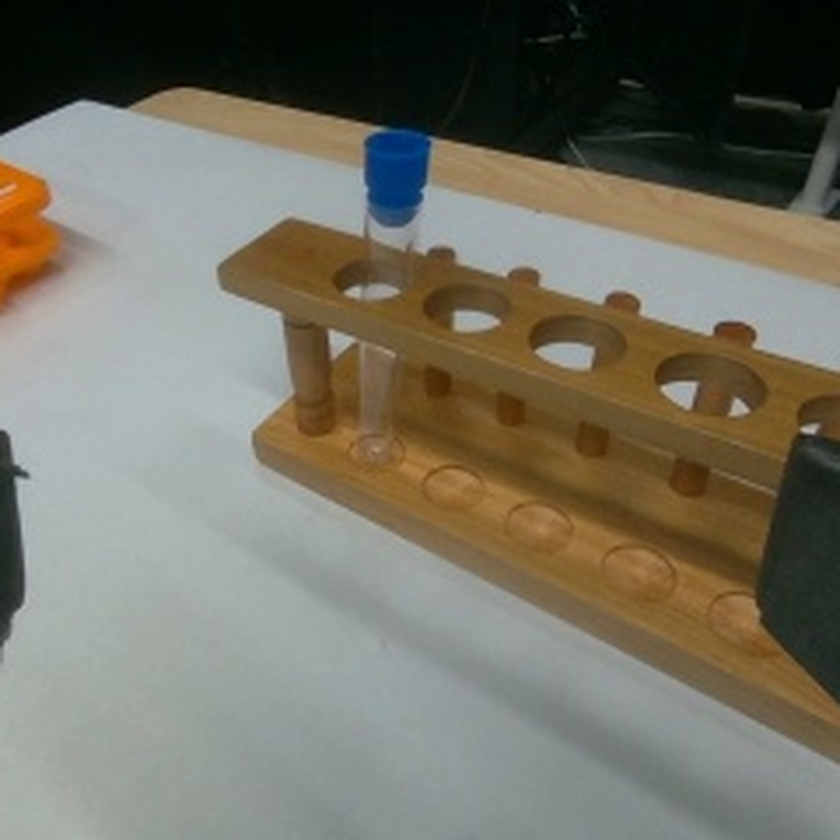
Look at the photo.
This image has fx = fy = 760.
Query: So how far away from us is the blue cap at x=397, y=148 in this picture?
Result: 187 mm
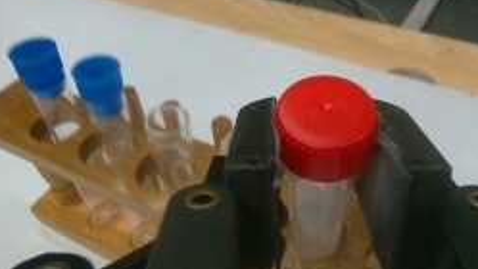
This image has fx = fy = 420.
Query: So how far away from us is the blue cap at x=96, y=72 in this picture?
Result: 145 mm
